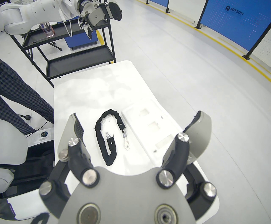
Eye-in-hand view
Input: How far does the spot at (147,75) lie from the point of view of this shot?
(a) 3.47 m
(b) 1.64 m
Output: b
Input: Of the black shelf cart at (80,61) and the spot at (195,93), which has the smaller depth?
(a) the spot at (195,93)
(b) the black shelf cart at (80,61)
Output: b
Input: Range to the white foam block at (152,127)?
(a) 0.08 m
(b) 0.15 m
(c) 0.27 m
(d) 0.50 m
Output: d
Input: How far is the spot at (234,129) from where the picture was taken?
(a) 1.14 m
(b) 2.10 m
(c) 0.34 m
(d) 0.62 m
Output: a
